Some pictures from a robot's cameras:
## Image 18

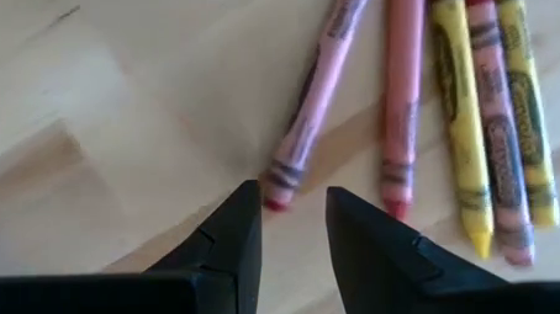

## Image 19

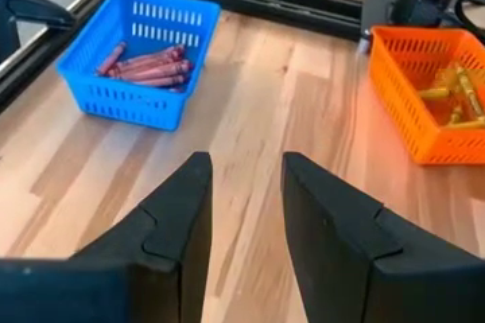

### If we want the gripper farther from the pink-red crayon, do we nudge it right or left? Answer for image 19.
right

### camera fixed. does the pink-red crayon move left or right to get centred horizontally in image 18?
left

